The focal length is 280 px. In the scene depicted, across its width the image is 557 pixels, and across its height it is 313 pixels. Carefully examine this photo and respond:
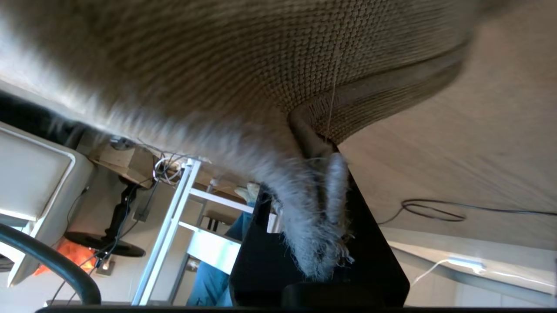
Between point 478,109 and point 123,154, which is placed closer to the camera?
point 478,109

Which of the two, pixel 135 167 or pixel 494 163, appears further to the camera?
pixel 135 167

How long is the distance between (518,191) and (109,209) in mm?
1974

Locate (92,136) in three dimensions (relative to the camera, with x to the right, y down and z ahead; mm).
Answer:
(-902, -132, 1393)

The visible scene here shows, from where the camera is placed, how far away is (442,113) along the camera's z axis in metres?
0.38

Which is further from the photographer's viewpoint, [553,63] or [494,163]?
[494,163]

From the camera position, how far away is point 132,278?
1826mm

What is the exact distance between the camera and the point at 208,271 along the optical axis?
1.47 m

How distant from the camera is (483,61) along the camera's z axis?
11.09 inches

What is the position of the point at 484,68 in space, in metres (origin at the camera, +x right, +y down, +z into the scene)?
(0.216, -0.098, 0.289)

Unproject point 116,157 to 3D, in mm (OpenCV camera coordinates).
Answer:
(-794, -28, 1416)

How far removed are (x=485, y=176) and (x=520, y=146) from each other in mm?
148

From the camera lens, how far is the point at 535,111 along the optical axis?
330 mm

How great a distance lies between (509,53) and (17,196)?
4.859 ft

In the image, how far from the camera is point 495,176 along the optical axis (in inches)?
20.90

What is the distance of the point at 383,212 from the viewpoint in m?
1.13

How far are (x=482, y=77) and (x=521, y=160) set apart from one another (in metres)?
0.24

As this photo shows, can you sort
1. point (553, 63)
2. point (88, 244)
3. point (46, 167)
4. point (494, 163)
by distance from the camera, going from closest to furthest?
point (553, 63)
point (494, 163)
point (46, 167)
point (88, 244)

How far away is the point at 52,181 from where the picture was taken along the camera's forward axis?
3.725 feet

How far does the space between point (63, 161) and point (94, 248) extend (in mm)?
644

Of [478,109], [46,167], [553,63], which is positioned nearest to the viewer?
[553,63]

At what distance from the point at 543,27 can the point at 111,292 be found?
2193mm

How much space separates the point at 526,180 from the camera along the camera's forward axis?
506 millimetres
